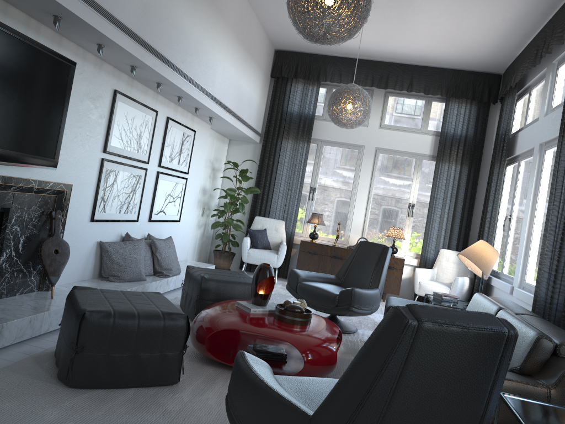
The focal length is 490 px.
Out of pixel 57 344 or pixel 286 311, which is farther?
pixel 286 311

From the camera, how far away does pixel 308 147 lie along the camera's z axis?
23.2ft

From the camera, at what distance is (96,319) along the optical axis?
2.33 metres

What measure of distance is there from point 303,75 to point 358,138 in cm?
122

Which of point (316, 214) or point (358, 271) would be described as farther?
point (316, 214)

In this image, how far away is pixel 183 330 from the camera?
2.54 meters

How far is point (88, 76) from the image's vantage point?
11.8 ft

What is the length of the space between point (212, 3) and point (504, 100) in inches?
158

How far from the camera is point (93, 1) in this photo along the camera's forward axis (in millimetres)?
2920

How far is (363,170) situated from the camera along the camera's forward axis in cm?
704

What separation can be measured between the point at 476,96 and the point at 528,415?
5.64 meters

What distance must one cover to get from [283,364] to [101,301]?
125 cm

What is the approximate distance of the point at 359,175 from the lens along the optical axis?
7.06 metres

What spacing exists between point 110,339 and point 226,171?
5.16 meters

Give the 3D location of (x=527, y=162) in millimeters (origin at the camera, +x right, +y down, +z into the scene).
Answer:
(2748, -334, 5490)

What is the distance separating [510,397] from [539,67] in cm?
451

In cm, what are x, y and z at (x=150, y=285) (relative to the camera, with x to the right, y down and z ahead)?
(-117, 83, 434)

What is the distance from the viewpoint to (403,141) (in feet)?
22.9

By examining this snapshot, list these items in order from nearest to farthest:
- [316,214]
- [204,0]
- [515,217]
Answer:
[204,0]
[515,217]
[316,214]

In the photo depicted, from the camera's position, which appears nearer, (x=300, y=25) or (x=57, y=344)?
(x=57, y=344)

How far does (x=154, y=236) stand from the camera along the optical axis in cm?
517

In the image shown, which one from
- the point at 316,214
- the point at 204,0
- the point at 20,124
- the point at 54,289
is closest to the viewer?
the point at 20,124

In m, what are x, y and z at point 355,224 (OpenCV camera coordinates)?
(1.05, 0.46, 7.02)
